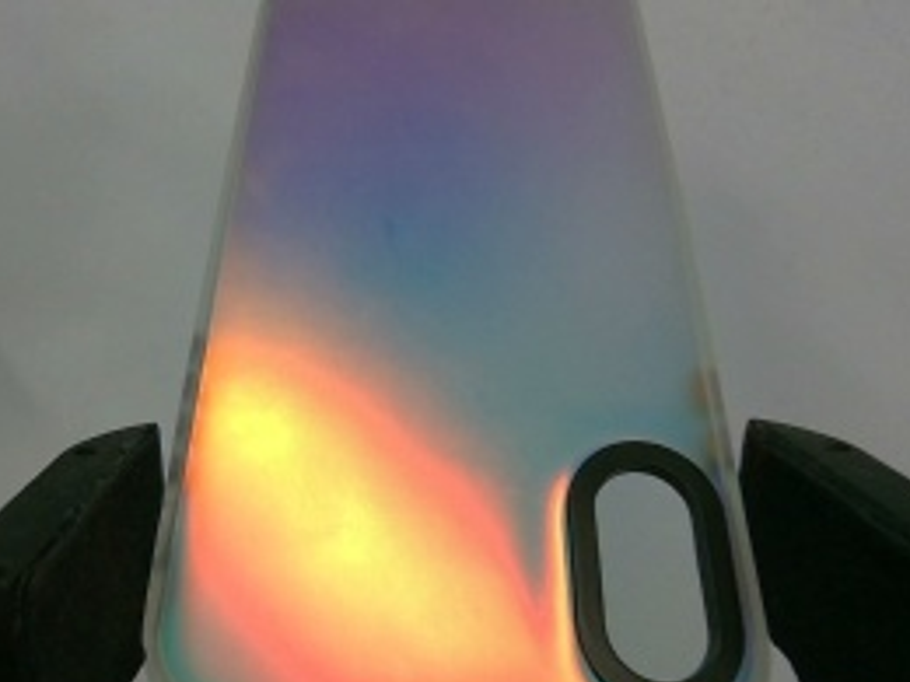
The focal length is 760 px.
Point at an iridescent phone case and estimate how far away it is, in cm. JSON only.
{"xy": [453, 368], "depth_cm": 9.6}
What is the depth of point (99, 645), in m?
0.074
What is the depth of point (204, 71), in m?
0.259
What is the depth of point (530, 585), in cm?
8.4
